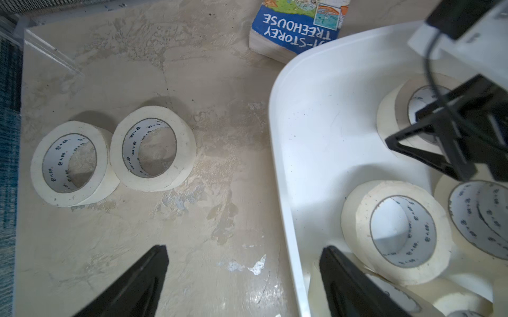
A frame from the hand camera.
When pixel columns are numbered from the left, which object has the smaller column index, the art tape roll located at (55, 187) or the removed roll located at (411, 96)?
the art tape roll
To move the removed roll located at (411, 96) away from the middle of the image, do I slide it left or right?
right
After turning the picture upside down, would the art tape roll located at (55, 187) end up nearer the top edge than the removed roll located at (411, 96)?
yes
